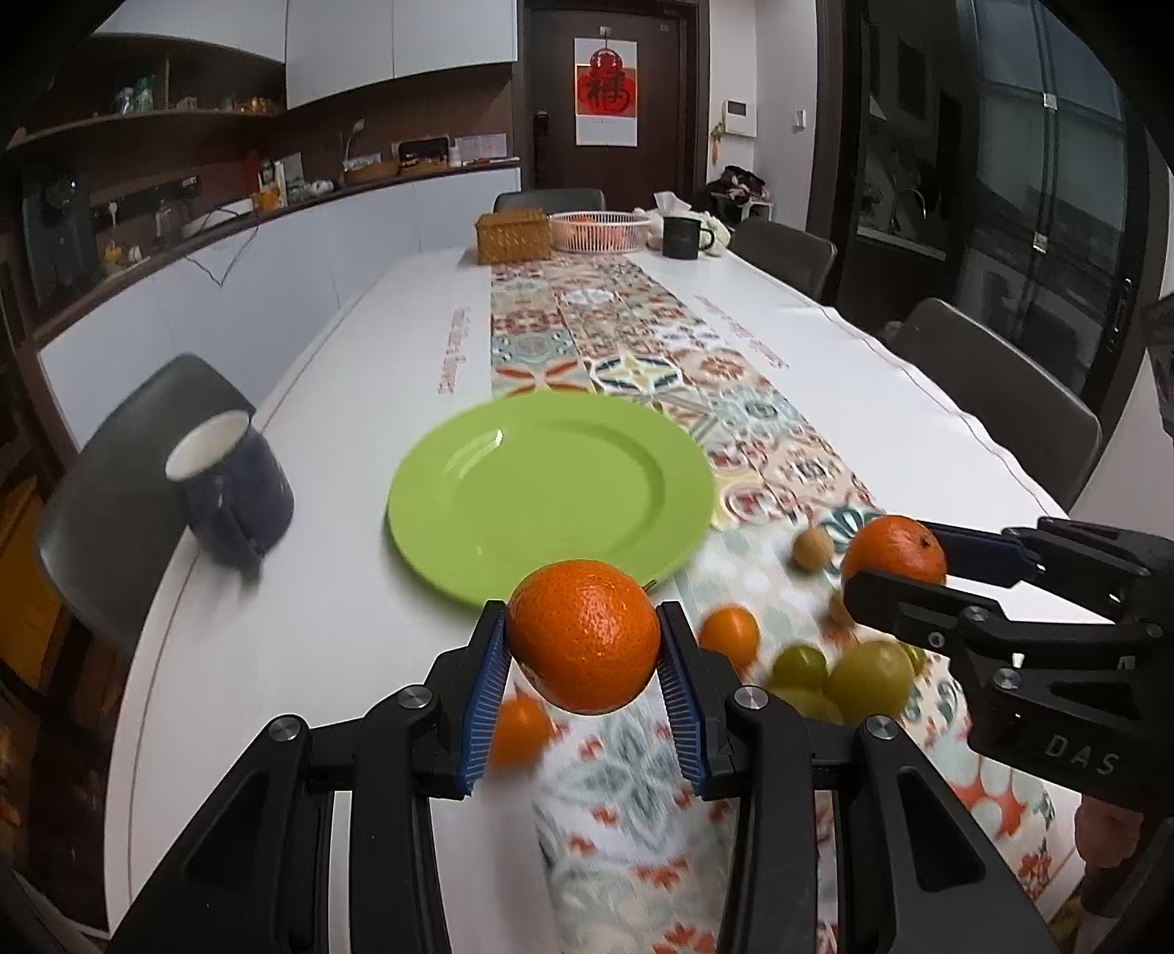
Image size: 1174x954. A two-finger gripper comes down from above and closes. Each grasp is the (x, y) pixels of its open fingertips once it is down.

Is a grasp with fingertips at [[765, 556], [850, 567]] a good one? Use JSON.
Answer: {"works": true}

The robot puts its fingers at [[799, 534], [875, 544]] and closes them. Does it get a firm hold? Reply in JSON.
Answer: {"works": false, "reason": "slips"}

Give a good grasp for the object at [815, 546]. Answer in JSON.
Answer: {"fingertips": [[766, 540], [850, 579]]}

